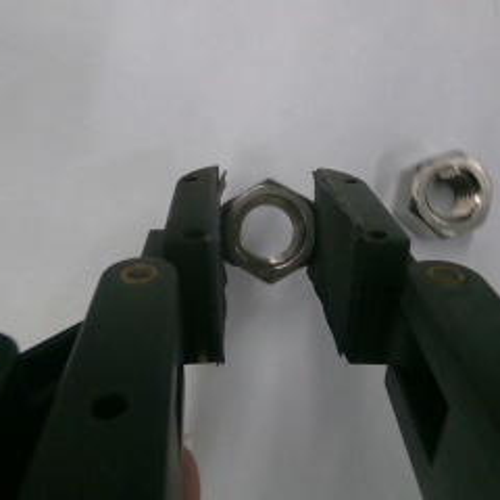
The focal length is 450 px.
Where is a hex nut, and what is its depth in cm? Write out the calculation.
Location: (451, 167)
Edge pixels: (430, 157), (456, 234)
Size in pixels = √((456 − 430)² + (234 − 157)²) = 81 px
Actual size ≈ 2.1 cm
Depth = focal length × actual size ÷ size in pixels = 450 × 2.1 ÷ 81 = 11.7 cm
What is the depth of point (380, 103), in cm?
12.9
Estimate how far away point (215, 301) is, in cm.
8.5
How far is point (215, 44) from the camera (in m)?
0.128
